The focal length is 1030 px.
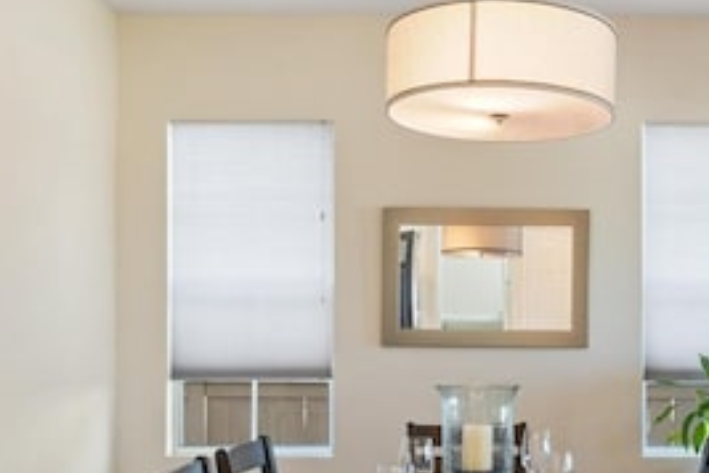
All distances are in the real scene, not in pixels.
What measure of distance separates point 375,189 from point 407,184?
0.46 ft

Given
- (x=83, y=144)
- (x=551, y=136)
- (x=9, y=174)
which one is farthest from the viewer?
(x=83, y=144)

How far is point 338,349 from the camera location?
4.48 meters

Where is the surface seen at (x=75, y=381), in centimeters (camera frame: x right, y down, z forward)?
(-109, 58, 417)

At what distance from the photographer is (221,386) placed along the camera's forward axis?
461cm

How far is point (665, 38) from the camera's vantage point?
4.46 m

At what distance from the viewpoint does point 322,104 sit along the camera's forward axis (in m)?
4.60

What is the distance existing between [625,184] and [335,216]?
4.16 ft

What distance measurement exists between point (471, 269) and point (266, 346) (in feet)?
3.15

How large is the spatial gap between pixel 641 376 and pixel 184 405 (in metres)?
2.02

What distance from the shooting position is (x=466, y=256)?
4455 millimetres

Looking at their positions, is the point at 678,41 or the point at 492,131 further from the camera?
the point at 678,41

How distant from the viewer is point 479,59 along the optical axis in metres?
2.16

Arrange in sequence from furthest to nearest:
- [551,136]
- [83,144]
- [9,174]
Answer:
[83,144]
[9,174]
[551,136]

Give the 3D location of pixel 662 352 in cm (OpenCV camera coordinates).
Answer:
(135, 50, 434)

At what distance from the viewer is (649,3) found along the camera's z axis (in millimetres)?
4309

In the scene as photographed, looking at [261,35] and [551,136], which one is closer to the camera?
[551,136]

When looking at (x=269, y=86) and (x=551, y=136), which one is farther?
(x=269, y=86)

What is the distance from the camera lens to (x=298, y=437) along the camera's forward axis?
4.53m

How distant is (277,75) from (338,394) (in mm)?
1415

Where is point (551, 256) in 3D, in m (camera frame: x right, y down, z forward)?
(0.86, 0.09, 4.41)

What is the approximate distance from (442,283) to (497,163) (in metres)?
0.57

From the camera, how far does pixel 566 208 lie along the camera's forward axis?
4.42 m
